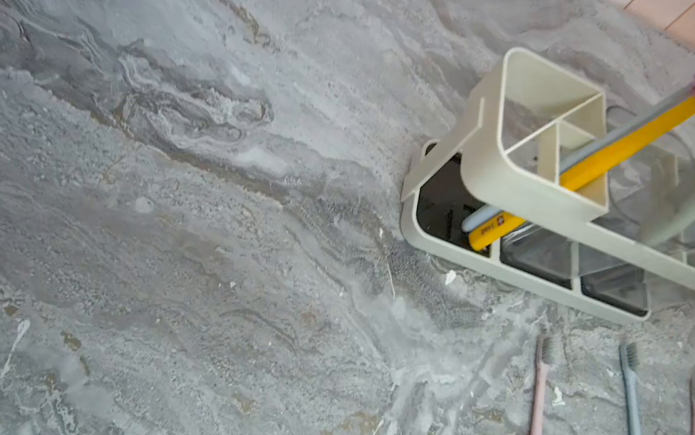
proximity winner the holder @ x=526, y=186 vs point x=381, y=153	The holder @ x=526, y=186.
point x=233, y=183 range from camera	28.3 centimetres.
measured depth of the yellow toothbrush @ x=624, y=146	22.1 centimetres.
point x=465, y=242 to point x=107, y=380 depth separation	8.9 centimetres.
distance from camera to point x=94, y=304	23.2 centimetres.
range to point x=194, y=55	30.7 centimetres.
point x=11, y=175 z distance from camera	24.2 centimetres.
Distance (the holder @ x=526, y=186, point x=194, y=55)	23.9 centimetres.
